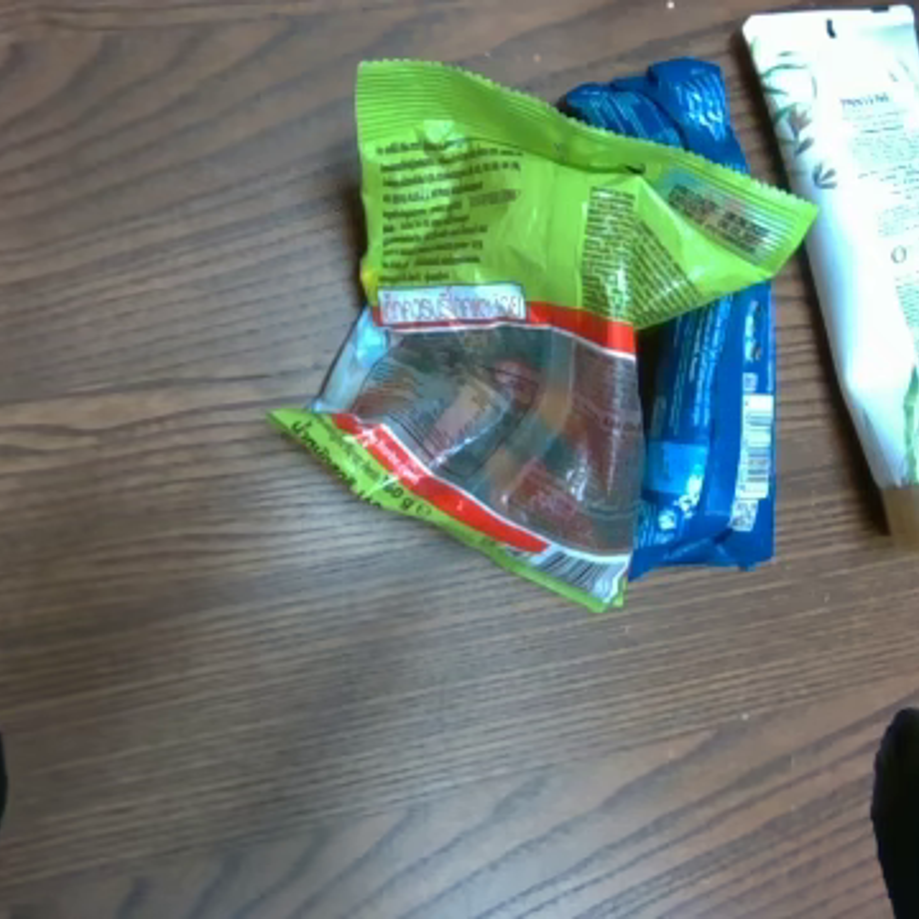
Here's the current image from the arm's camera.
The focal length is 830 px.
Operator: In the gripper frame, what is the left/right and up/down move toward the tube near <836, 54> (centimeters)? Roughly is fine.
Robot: right by 16 cm, then up by 7 cm
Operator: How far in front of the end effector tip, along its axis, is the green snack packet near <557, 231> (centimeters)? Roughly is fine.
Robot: 18 cm
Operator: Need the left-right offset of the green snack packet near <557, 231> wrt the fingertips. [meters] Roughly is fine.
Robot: right by 0.04 m
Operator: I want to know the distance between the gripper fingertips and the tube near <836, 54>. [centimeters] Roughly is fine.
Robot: 33 cm
